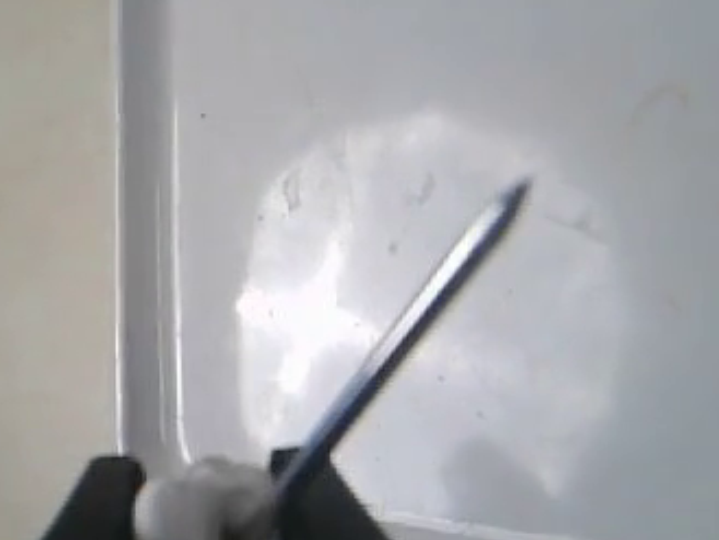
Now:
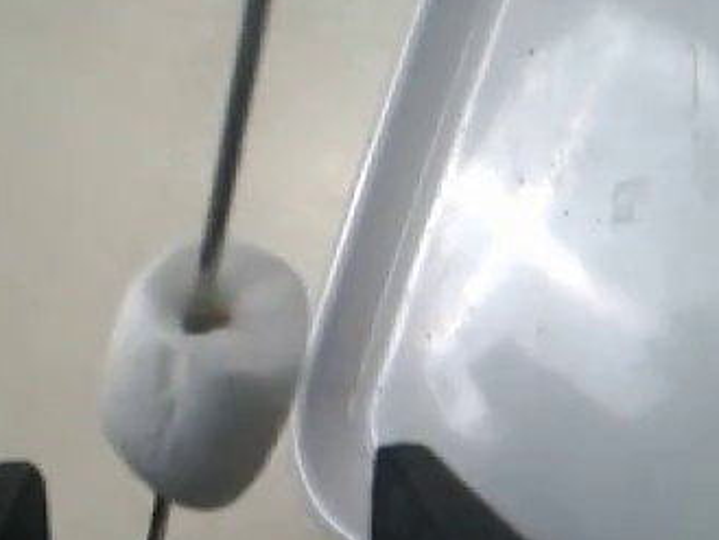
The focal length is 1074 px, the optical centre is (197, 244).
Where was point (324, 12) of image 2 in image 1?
[56, 147]
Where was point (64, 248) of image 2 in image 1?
out of view
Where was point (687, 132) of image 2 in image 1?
[313, 126]
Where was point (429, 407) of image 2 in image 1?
[220, 415]
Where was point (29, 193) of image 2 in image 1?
out of view
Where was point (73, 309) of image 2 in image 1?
out of view
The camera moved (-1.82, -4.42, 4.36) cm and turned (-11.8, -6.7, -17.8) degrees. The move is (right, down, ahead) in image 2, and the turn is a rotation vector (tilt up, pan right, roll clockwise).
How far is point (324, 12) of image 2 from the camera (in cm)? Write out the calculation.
Same point in image 1: (56, 147)
Lens distortion: small
Corrected for the turn = (56, 147) rotated by (11.8, 6.7, 17.8) degrees = (250, -100)
Shift in y = -100 - 12 = -112 px
Pixels from centre = -100 - 244 = -344 px
Depth = (focal length * move down - pixels from centre * move ahead) / shift = (1074 * (-4.42) - (-344) * 4.36) / (-112) = (-4747.08 - (-1499.84)) / (-112) = -3247.24 / (-112) = 29.0 cm
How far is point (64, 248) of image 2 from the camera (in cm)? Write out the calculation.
Same point in image 1: out of view, so can't triangulate
Depth by eye ~ 39.6 cm
